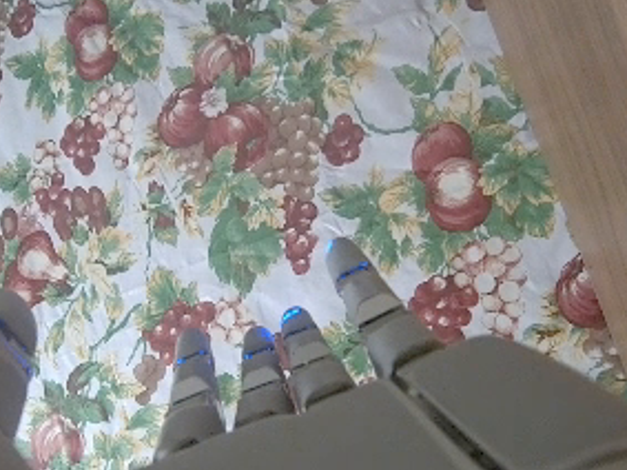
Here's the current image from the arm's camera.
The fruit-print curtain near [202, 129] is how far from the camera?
~530 mm
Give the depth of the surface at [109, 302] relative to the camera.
~508 mm
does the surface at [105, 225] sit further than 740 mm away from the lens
no
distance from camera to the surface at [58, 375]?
~500 mm
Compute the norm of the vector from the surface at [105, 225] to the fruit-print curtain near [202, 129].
~144 mm
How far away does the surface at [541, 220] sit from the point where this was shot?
~482 mm
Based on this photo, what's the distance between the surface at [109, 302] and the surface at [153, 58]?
~252 mm
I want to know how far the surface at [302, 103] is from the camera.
~522 mm
